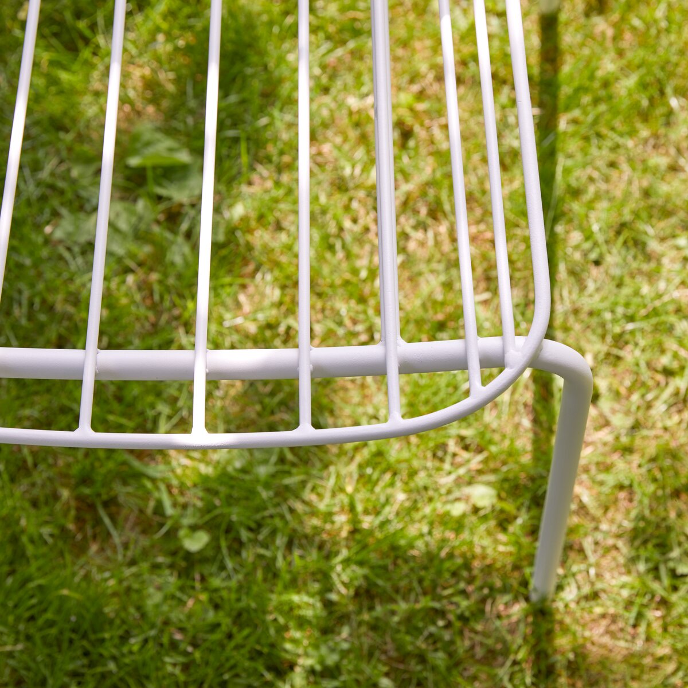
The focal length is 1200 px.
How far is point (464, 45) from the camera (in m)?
1.278
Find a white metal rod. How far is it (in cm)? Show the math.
Position in the image: (376, 185)
Opposite edges: (371, 6), (382, 341)
Size in the image = √((382 − 371)² + (341 − 6)²) = 335 px
Physical size ≈ 20.4 cm
Distance from the camera = focal length × physical size ÷ size in the image = 1200 × 20.4 ÷ 335 = 73.1 cm
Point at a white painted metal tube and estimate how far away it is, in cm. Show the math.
Position in the image: (561, 461)
Opposite edges: (544, 598), (574, 352)
Size in the image = √((574 − 544)² + (598 − 352)²) = 248 px
Physical size ≈ 17.2 cm
Distance from the camera = focal length × physical size ÷ size in the image = 1200 × 17.2 ÷ 248 = 83.2 cm
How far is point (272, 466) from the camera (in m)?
1.116
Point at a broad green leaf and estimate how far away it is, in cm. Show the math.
Position in the image: (155, 150)
Opposite edges: (129, 144), (192, 158)
Size in the image = √((192 − 129)² + (158 − 144)²) = 65 px
Physical size ≈ 6.7 cm
Distance from the camera = focal length × physical size ÷ size in the image = 1200 × 6.7 ÷ 65 = 123.7 cm
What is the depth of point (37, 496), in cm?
111.0
